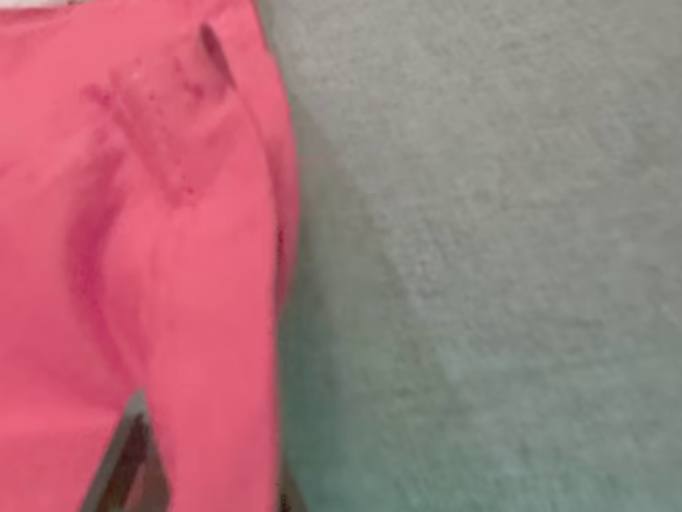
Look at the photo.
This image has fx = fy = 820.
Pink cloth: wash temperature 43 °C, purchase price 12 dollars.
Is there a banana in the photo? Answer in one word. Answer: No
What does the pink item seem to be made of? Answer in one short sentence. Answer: It seems to be made of soft fabric.
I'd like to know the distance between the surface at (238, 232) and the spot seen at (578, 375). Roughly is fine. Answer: ~60 millimeters
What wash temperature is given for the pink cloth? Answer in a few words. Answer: 43 °C
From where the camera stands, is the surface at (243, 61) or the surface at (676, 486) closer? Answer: Should be the surface at (676, 486).
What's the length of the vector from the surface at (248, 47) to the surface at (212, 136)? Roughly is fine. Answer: The distance is about 50 millimeters.
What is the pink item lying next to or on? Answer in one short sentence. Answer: It is on or against a greyish-green surface.
